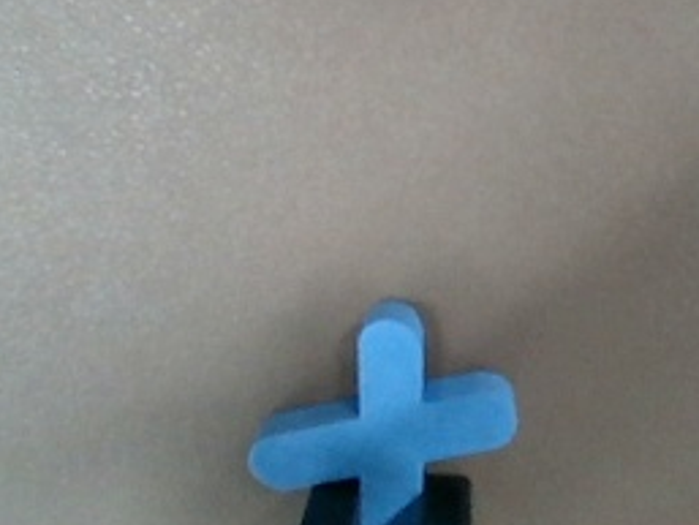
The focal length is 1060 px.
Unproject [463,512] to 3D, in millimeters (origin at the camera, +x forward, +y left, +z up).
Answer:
(149, -16, -34)

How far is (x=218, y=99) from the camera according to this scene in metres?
0.148

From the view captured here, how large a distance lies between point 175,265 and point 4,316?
0.089ft

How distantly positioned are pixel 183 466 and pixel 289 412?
0.019 metres

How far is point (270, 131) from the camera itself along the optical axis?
14.9 cm

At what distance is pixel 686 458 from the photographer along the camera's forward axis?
0.510 feet

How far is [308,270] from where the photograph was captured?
154 mm

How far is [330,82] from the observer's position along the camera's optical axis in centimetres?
14.5

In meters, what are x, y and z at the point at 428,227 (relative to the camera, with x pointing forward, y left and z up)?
(0.150, -0.011, 0.005)

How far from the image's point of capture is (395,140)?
0.481 ft

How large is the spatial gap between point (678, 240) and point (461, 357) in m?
0.036

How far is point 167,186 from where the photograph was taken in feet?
0.500

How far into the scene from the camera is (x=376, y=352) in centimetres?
14.7

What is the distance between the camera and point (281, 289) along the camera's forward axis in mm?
155

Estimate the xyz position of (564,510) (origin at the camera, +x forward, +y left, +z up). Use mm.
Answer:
(160, -33, -37)

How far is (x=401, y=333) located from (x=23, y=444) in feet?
0.203

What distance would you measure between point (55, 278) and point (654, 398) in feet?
0.292
